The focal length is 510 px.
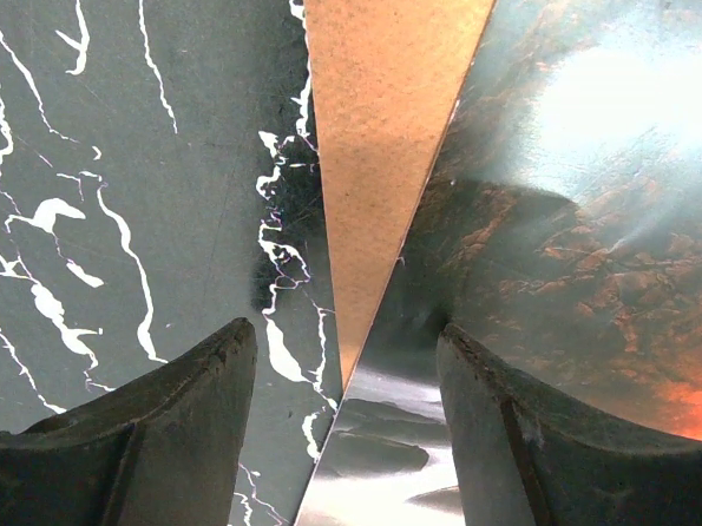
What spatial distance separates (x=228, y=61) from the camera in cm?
11.4

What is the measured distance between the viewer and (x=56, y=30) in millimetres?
114

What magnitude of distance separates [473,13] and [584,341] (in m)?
0.096

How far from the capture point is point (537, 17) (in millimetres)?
104

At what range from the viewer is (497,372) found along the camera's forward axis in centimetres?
10.2

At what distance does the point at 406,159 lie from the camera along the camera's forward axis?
0.403 feet

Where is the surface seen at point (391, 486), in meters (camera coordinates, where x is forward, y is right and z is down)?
(0.194, 0.015, 0.086)

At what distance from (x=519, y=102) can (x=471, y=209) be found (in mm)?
28

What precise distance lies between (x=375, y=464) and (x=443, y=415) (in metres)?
0.036

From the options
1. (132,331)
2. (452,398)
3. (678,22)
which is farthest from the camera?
(132,331)

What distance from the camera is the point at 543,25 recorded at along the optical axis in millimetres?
105

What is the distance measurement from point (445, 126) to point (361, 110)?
0.065 feet

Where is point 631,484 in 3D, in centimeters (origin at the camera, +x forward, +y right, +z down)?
(4.7, 2.6, 2.1)

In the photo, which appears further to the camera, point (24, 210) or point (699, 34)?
point (24, 210)

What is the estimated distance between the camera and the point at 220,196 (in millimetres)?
133

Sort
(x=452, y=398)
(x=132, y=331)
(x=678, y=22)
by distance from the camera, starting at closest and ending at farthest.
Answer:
(x=678, y=22) < (x=452, y=398) < (x=132, y=331)

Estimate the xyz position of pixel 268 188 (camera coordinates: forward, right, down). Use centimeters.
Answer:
(13.1, -2.1, -1.9)

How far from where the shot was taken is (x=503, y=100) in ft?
0.373

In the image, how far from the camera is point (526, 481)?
73 mm

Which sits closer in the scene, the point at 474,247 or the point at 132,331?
the point at 474,247

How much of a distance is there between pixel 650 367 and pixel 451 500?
0.091 m

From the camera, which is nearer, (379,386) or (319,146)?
(319,146)

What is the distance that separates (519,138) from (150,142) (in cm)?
8.9
